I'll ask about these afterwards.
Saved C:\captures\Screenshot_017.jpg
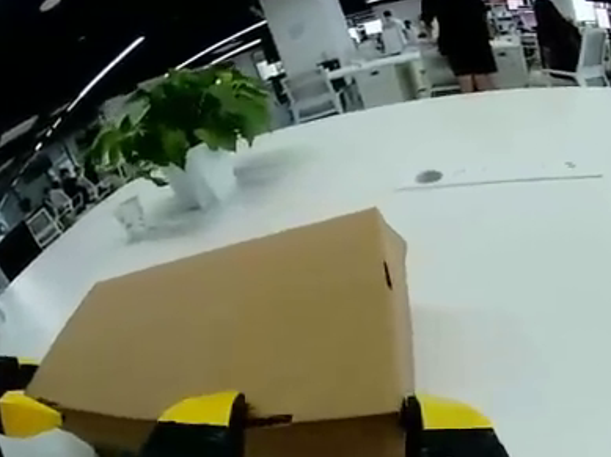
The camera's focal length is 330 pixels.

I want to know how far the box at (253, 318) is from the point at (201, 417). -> around 7.3 centimetres
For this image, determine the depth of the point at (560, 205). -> around 28.9 centimetres
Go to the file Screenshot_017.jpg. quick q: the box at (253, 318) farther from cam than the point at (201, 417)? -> yes
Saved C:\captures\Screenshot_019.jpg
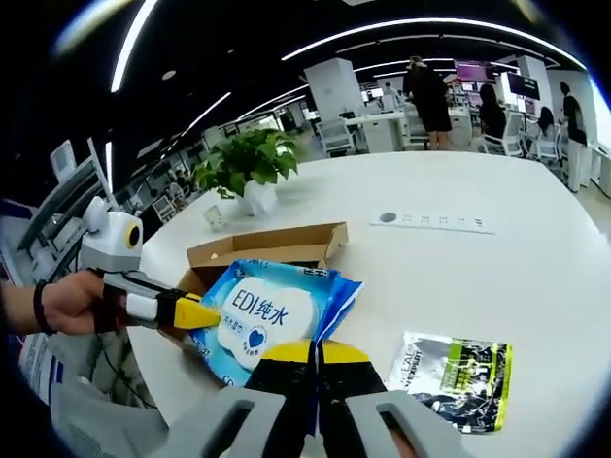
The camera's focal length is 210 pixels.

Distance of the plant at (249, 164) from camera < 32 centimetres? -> no
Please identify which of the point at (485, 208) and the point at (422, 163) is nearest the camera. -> the point at (485, 208)
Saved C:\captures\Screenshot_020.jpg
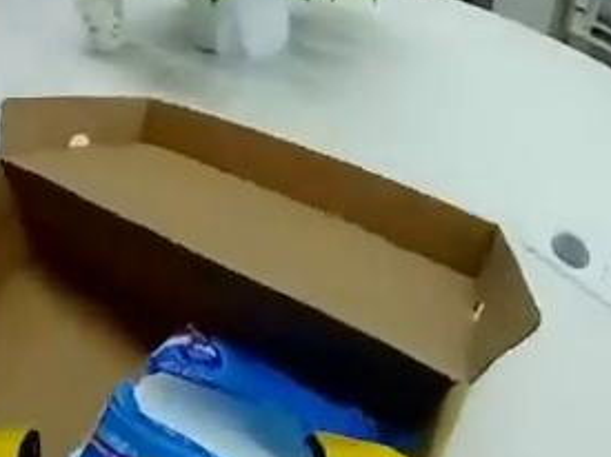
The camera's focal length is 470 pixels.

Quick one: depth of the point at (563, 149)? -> around 48.2 centimetres
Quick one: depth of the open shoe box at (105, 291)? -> around 28.3 centimetres
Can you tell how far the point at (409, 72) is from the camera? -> around 57.7 centimetres
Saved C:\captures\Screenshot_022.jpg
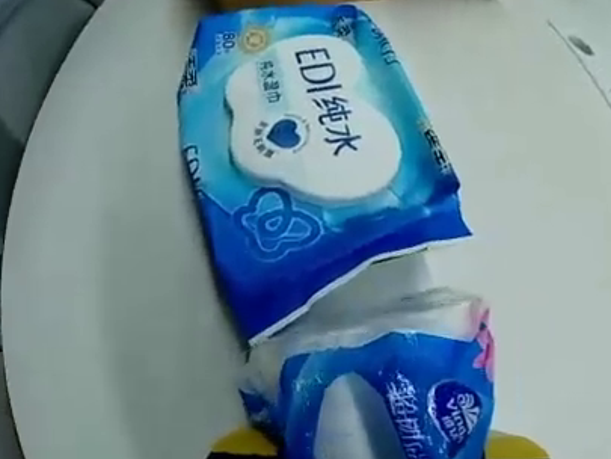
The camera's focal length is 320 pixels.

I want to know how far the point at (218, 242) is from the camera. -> around 12.1 centimetres
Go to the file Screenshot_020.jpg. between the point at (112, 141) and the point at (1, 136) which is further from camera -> the point at (112, 141)
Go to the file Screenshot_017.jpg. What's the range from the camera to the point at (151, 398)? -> around 13.2 centimetres
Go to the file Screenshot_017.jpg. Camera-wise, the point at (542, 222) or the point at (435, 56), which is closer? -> the point at (542, 222)
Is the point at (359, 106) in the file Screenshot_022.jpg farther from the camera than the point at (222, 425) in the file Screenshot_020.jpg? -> no
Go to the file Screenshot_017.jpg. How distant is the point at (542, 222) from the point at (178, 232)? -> around 59.6 centimetres
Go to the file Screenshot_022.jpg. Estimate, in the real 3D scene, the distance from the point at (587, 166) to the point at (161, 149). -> around 29.4 centimetres
